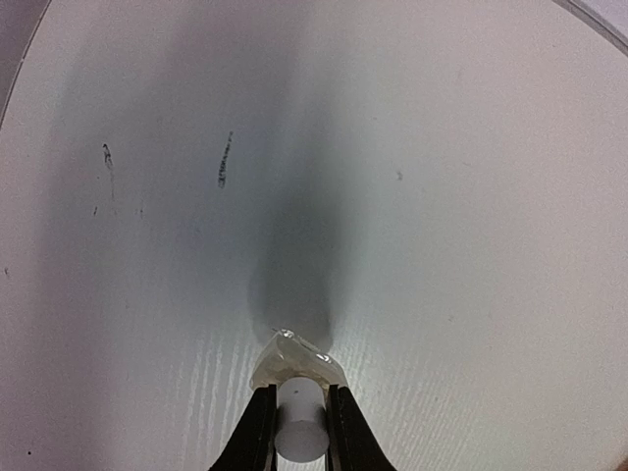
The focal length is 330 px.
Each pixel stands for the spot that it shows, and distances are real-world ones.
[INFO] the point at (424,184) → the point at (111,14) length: 202 mm
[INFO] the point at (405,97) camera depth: 156 mm
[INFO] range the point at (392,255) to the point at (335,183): 43 mm
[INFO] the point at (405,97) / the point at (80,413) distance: 253 mm
